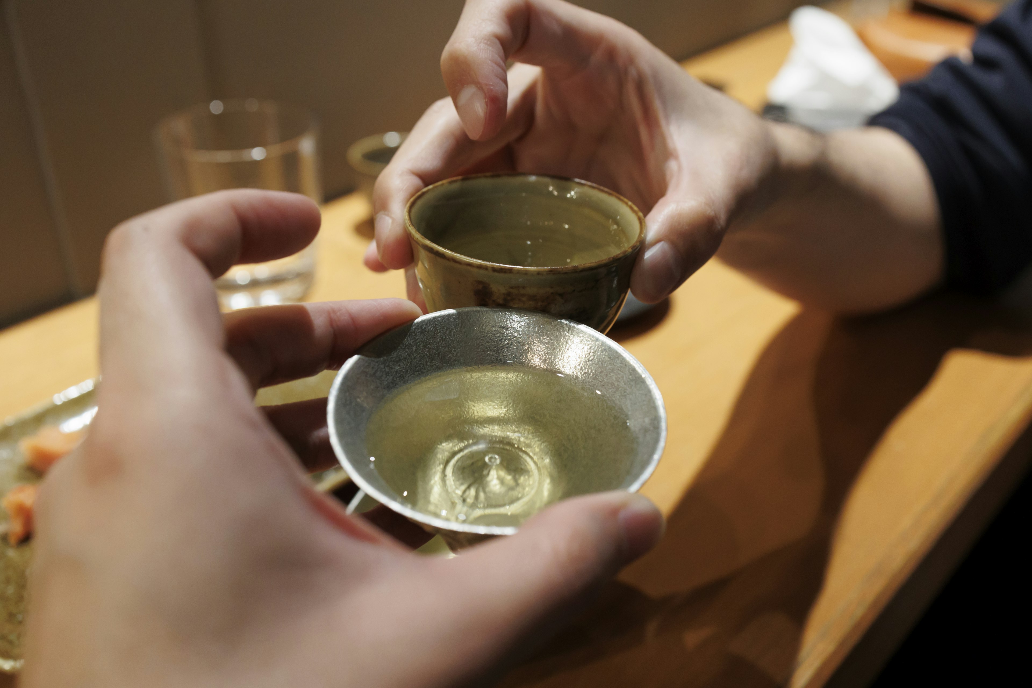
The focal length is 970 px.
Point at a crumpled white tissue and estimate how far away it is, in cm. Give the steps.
Position in the image: (830, 74)
Edge pixels: (788, 18), (865, 120)
Span in pixels = √((865 − 788)² + (120 − 18)²) = 128 px
Physical span ≈ 7.1 cm
Depth = focal length × physical span / span in pixels = 970 × 7.1 / 128 = 53.8 cm
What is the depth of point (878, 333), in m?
0.39
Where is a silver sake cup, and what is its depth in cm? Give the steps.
Position in the image: (494, 351)
Edge pixels: (330, 400), (662, 403)
Span in pixels = √((662 − 330)² + (403 − 400)²) = 332 px
Physical span ≈ 8.2 cm
Depth = focal length × physical span / span in pixels = 970 × 8.2 / 332 = 24.0 cm
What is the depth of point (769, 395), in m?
0.36
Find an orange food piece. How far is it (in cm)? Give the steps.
Position in the image: (49, 447)
Edge pixels: (25, 456), (85, 431)
Span in pixels = √((85 − 25)² + (456 − 431)²) = 65 px
Physical span ≈ 2.1 cm
Depth = focal length × physical span / span in pixels = 970 × 2.1 / 65 = 31.3 cm
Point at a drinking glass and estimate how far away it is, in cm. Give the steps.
Position in the image: (246, 164)
Edge pixels: (221, 100), (285, 300)
Span in pixels = √((285 − 221)² + (300 − 100)²) = 210 px
Physical span ≈ 8.4 cm
Depth = focal length × physical span / span in pixels = 970 × 8.4 / 210 = 38.8 cm
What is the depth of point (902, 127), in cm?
40.5
